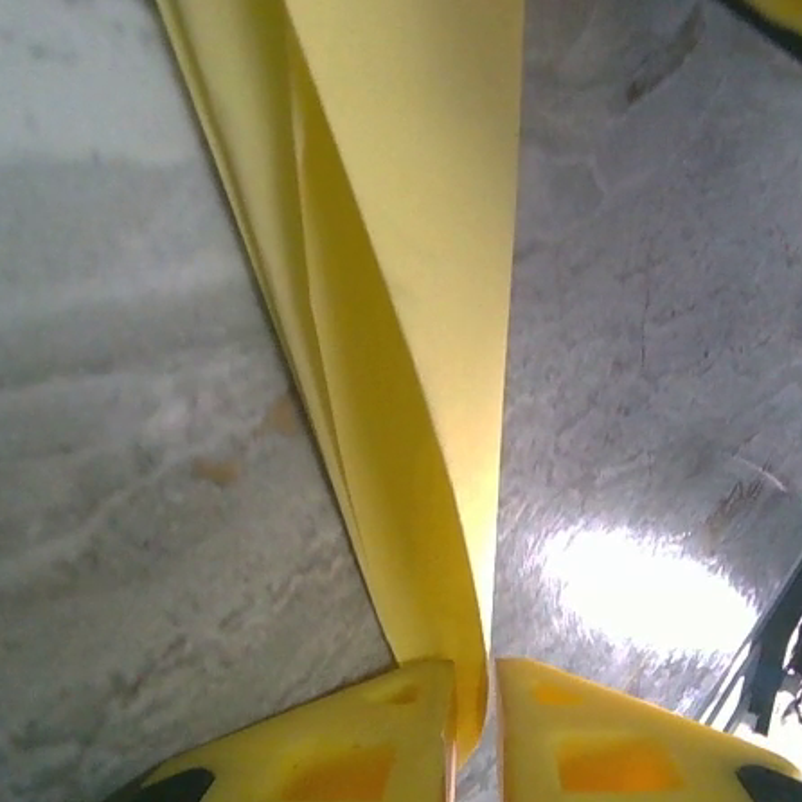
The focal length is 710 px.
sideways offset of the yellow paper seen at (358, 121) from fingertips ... 1.0 cm left
